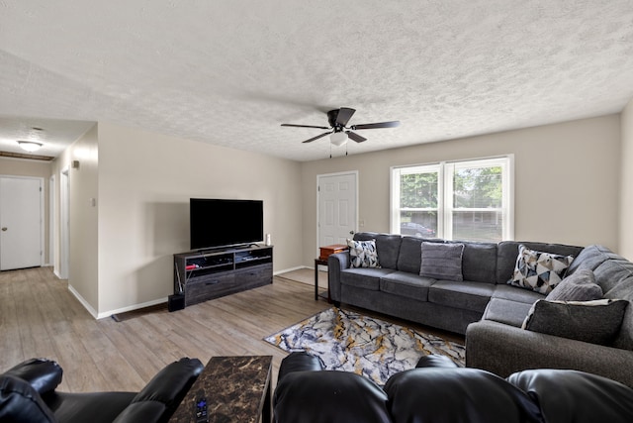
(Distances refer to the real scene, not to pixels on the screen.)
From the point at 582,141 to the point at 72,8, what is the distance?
4.89 m

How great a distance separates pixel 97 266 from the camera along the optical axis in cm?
326

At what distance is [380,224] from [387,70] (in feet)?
10.5

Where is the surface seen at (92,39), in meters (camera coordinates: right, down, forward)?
(-1.42, -1.09, 1.64)

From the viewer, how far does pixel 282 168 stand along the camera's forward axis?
564cm

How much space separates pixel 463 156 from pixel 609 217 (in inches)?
70.4

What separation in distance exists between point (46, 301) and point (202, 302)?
2212 millimetres

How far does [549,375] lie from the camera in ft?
1.84

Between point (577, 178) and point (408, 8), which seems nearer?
point (408, 8)

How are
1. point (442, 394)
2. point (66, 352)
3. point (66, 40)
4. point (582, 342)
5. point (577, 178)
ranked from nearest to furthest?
1. point (442, 394)
2. point (582, 342)
3. point (66, 40)
4. point (66, 352)
5. point (577, 178)

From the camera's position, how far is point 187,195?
13.4 feet

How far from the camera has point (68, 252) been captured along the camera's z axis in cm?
458

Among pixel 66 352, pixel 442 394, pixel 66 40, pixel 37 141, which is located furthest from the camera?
pixel 37 141

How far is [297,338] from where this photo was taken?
2705mm

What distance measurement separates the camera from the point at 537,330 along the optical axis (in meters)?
1.48

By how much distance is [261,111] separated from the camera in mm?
2896

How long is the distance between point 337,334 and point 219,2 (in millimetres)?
2900

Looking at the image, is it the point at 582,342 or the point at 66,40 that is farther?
the point at 66,40

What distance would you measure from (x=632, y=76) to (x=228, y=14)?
319cm

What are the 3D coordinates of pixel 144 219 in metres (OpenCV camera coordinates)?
(-2.41, 0.11, 3.65)

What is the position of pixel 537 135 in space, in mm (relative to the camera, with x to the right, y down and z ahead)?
(2932, -1010, 3451)

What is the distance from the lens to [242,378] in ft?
3.73

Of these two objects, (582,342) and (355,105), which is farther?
(355,105)
